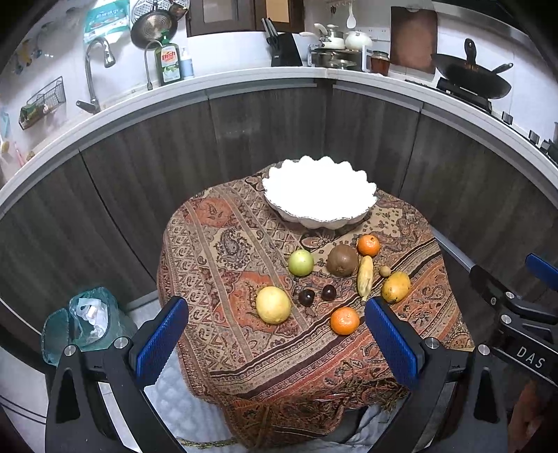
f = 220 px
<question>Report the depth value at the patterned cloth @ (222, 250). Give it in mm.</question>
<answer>446 millimetres</answer>
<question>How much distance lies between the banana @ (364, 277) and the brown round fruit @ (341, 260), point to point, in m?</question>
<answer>0.055 metres</answer>
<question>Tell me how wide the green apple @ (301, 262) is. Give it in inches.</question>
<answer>1.9 inches</answer>
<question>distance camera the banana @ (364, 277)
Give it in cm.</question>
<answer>36.0 centimetres</answer>
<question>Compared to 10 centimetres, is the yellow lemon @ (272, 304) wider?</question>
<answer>no</answer>
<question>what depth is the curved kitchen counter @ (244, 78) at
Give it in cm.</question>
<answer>48.8 centimetres</answer>
